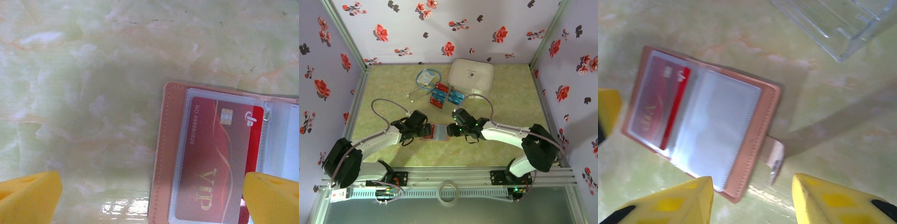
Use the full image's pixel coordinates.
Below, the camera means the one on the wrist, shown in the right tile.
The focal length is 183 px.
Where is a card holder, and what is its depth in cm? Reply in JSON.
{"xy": [715, 126], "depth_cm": 16.2}
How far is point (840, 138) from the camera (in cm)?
13.3
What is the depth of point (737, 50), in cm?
16.7
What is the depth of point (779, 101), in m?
0.15
